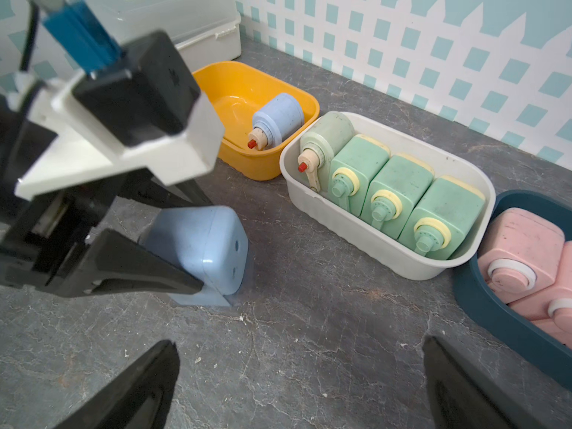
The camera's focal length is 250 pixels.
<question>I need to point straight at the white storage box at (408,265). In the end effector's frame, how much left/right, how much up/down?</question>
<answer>11.7 centimeters right, 7.5 centimeters down</answer>
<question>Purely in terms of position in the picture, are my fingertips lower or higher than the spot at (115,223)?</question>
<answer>lower</answer>
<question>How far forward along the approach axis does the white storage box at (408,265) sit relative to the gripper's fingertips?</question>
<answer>15.7 centimeters</answer>
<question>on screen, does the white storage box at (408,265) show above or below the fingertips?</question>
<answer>above</answer>
